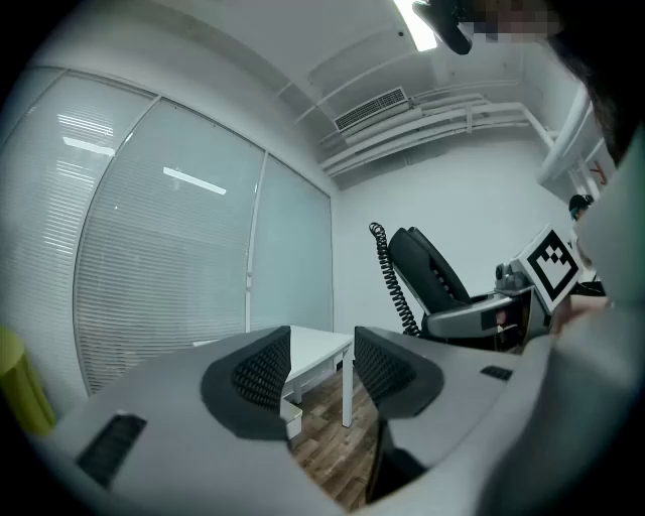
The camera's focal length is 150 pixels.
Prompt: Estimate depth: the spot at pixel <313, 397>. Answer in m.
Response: 1.11

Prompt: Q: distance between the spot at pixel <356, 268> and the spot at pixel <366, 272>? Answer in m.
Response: 0.13

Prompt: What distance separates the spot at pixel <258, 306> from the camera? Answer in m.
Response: 1.03

